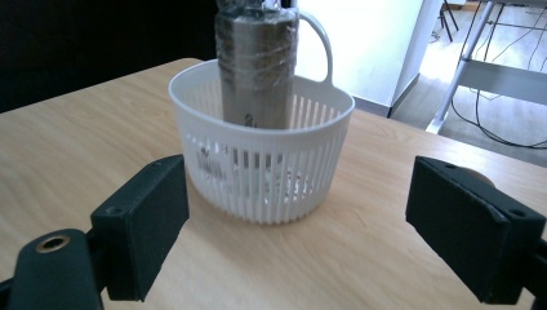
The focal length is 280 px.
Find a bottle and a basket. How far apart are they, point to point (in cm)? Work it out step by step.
Bottle: at (256, 67), depth: about 18.8 cm
Basket: at (262, 172), depth: about 20.9 cm
Offset across the image: about 7.2 cm
Depth offset = 20.9 - 18.8 = 2.1 cm
Straight-line distance = sqrt(offset across the image^2 + depth offset^2) = sqrt(7.2^2 + 2.1^2) = 7.5 cm
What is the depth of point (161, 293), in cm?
19.6
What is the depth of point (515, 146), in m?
1.565
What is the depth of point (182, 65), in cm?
56.9
